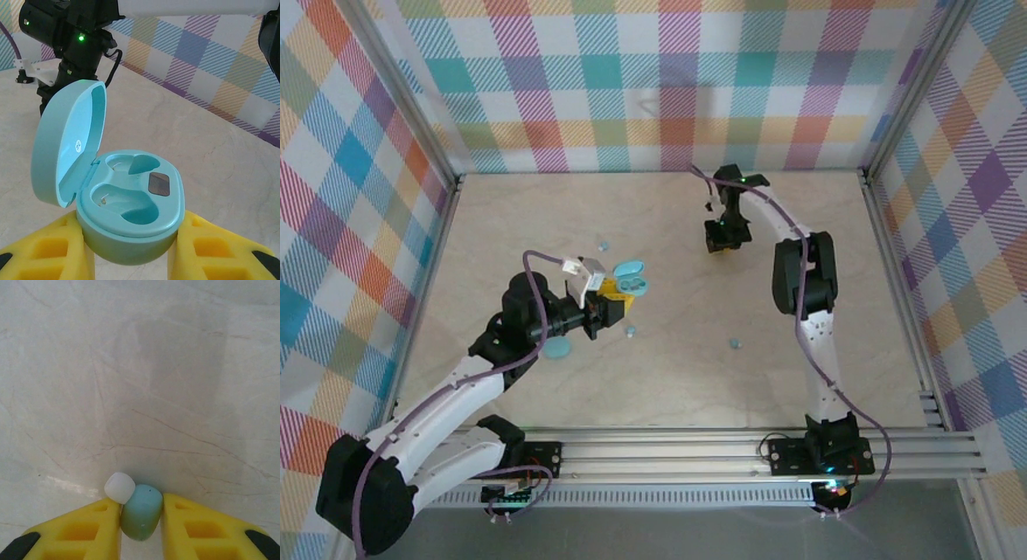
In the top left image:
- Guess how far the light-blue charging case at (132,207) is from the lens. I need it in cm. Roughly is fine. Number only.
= 8
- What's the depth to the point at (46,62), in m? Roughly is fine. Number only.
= 0.66
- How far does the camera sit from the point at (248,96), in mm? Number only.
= 696
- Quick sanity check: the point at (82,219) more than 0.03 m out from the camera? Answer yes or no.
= Yes
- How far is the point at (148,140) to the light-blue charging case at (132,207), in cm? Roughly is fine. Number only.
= 42
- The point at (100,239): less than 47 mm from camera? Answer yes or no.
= No
